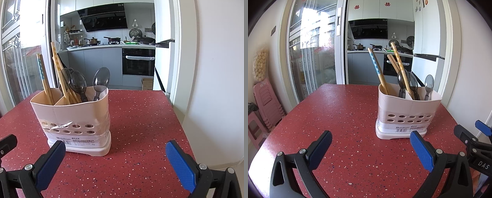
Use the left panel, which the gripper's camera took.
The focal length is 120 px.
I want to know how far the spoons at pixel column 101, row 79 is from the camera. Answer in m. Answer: 0.230
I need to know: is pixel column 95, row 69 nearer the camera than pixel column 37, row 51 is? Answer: No.
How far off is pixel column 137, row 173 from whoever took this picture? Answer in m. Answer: 0.194
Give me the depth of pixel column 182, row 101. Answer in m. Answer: 0.450
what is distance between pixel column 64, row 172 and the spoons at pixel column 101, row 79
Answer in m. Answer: 0.204
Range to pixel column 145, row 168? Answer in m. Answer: 0.204
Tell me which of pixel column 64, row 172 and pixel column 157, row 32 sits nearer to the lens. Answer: pixel column 64, row 172
